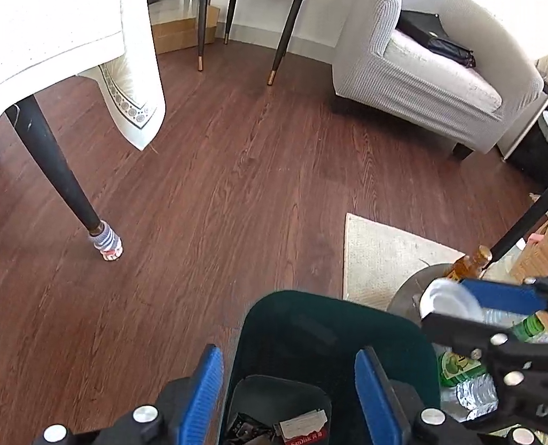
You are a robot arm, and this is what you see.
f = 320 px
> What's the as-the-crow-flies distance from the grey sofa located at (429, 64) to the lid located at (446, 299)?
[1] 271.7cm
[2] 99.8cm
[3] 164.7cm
2
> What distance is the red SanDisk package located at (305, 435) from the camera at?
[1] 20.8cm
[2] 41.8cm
2
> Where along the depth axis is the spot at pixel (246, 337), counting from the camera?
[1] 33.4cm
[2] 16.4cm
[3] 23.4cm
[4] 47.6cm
1
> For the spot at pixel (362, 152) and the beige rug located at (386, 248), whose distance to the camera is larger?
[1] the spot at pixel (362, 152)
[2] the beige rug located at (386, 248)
1
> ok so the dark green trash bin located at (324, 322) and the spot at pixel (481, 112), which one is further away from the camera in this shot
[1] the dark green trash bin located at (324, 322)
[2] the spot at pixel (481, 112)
2
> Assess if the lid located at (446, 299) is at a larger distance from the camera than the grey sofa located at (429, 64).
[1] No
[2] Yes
1
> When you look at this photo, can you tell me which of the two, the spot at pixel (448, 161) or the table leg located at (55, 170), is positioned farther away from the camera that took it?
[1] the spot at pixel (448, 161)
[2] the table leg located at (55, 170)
1
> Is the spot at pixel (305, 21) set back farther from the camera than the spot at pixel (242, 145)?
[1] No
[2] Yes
2
